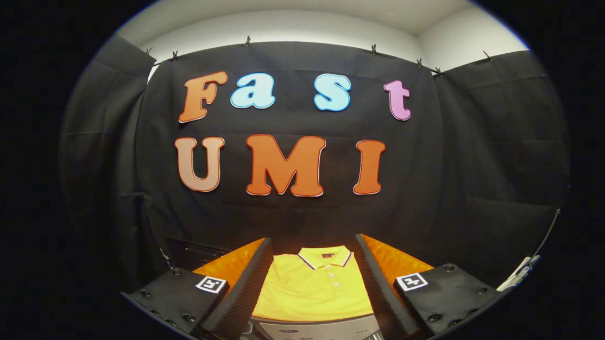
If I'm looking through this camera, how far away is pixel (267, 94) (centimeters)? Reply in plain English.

91.1 centimetres from the camera.

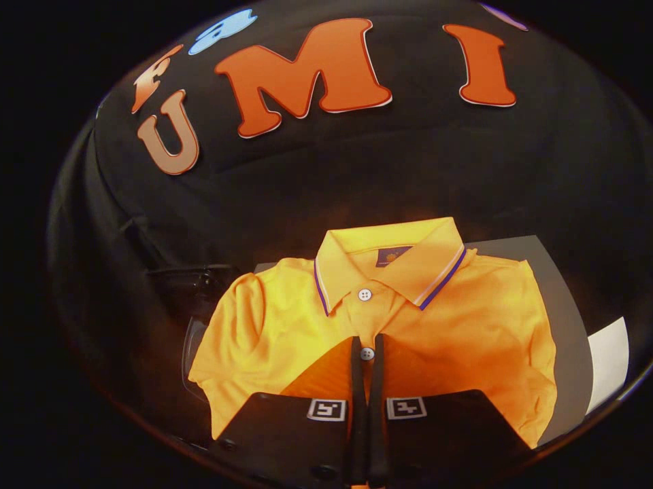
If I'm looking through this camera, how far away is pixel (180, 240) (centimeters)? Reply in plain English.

90.3 centimetres from the camera.

